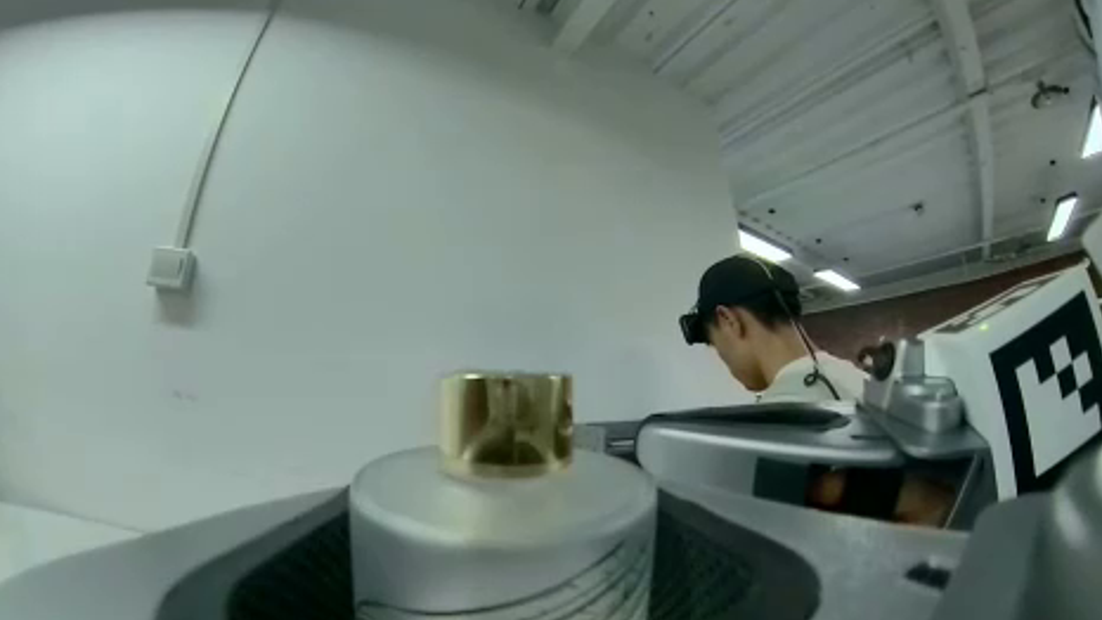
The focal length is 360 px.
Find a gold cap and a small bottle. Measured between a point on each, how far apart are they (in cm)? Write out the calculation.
Gold cap: at (504, 424), depth ~ 6.9 cm
Small bottle: at (504, 547), depth ~ 5.6 cm
Gap in the image plane ~ 1.9 cm
Depth gap = 6.9 - 5.6 = 1.3 cm
Distance = sqrt(gap in the image plane**2 + depth gap**2) = sqrt(1.9**2 + 1.3**2) = 2.3 cm
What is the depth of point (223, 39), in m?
0.72
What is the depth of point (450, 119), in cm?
97.3
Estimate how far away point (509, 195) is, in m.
1.01
